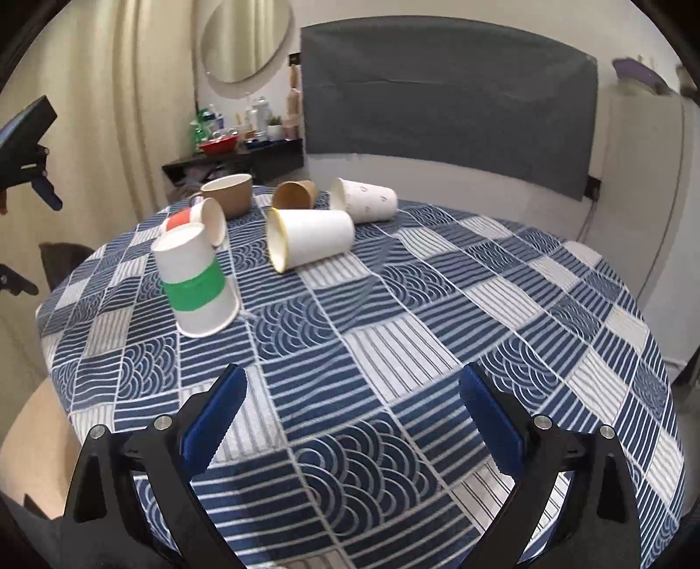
Query: Please estimate how far the yellow-rimmed cup at (x=311, y=239) lies from the brown paper cup at (x=295, y=195).
[A] 5.3 cm
[B] 9.5 cm
[C] 17.3 cm
Result: C
Query: Please estimate how far the heart-print cup at (x=365, y=200) lies from the surface at (x=269, y=135).
[A] 92.0 cm
[B] 22.9 cm
[C] 45.9 cm
[D] 11.5 cm
Result: A
Query: Please estimate how far the cluttered shelf at (x=232, y=153) lies from the surface at (x=272, y=112).
[A] 31.2 cm
[B] 14.8 cm
Result: A
Query: Please estimate how far the surface at (x=168, y=105) lies from the surface at (x=572, y=215).
[A] 91.4 cm
[B] 45.0 cm
[C] 185.6 cm
[D] 22.2 cm
Result: C
